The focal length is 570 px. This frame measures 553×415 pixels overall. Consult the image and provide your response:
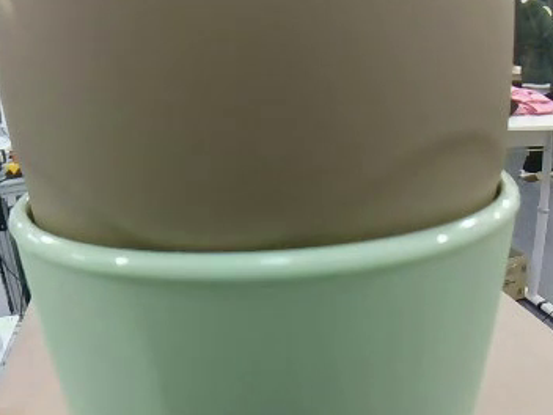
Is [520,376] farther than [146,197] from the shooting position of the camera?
Yes

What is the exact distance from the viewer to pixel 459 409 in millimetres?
78

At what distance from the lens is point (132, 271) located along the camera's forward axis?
0.200ft

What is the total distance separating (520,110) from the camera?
209.4 cm

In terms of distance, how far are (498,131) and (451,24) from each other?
0.055 feet

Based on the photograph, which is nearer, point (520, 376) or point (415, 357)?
point (415, 357)

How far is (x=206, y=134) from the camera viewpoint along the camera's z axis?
58 millimetres

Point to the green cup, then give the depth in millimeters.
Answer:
(267,398), 64 millimeters

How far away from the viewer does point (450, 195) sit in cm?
6.6

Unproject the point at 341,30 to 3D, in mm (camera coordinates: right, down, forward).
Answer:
(7, -18, 56)

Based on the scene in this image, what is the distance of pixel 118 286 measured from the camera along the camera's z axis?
0.06 m

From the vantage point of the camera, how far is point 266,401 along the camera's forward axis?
0.07 m

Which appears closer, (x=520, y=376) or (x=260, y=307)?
(x=260, y=307)

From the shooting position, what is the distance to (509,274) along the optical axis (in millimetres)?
2457

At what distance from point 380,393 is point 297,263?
22 millimetres

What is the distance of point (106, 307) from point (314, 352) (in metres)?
0.03

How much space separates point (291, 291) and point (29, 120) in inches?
1.48

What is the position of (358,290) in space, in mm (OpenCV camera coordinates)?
(9, 9, 61)
